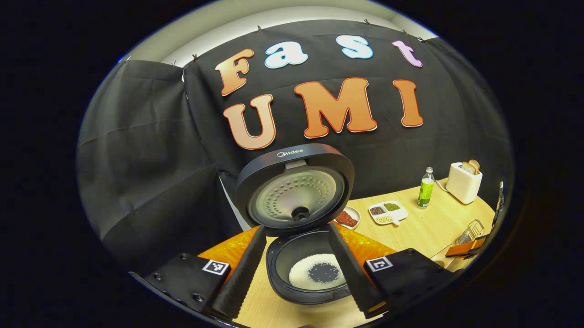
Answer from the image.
**Question:** Is it the case that the open rice cooker @ 310,269 is closer to the camera than the spot at pixel 356,255?
**Answer:** No

**Question:** Give me the range from the camera to the lid @ 296,189. Reply in plain English.
**Answer:** 0.266 m.

**Question:** How much more depth does the spot at pixel 289,165 have than the spot at pixel 237,253? Reply in plain English.
**Answer:** Estimated 0.122 m.

**Question:** How far away does the spot at pixel 298,217 sit from the point where this was shot? Reply in plain English.
**Answer:** 0.308 m.

